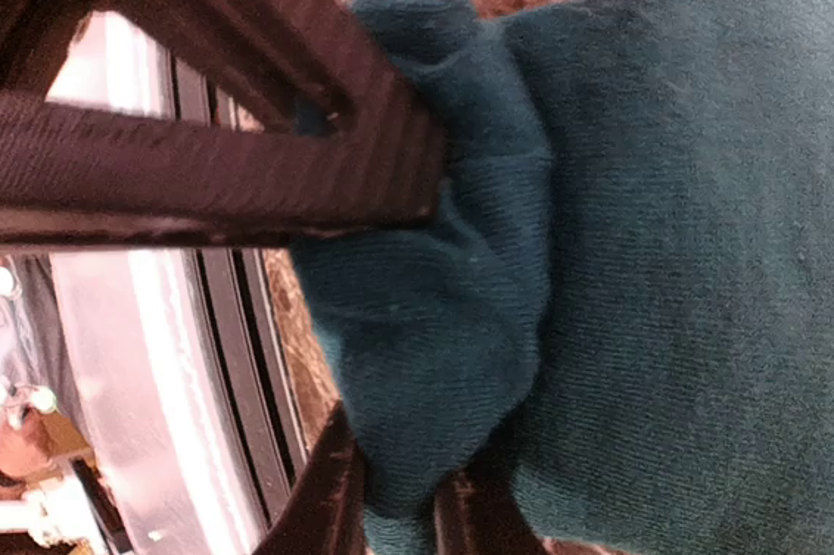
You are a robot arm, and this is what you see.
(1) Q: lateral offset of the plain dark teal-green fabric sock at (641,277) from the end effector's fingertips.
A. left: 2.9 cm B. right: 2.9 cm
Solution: B
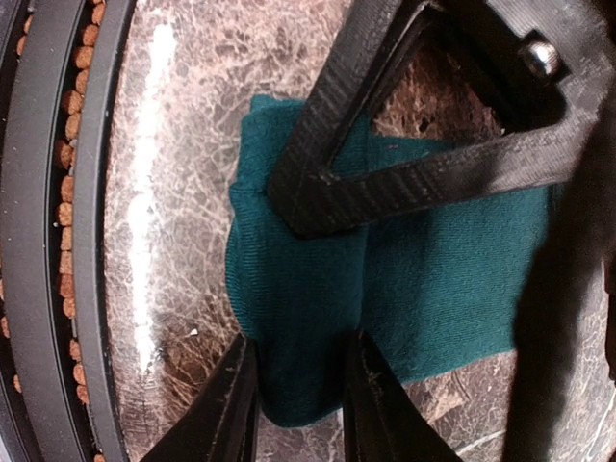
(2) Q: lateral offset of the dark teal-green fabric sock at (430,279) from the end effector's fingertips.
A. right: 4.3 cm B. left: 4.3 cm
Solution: A
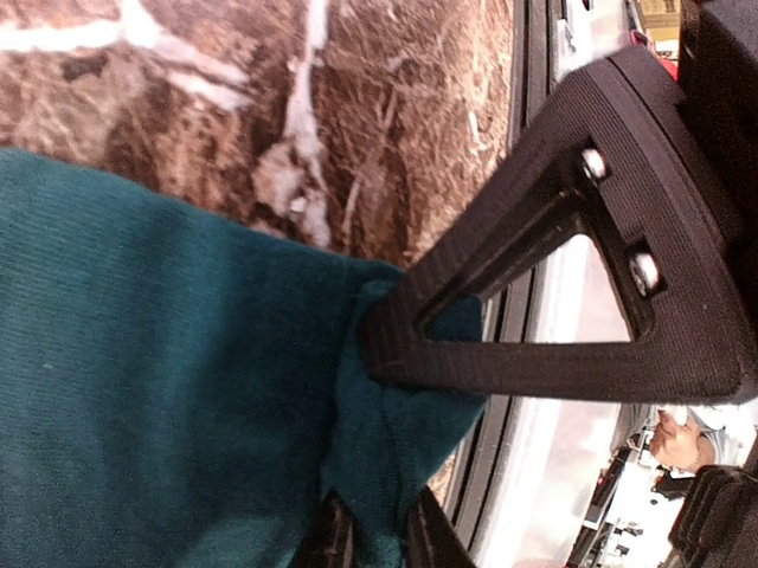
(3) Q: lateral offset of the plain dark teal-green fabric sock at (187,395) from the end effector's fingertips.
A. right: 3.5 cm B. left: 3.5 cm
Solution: B
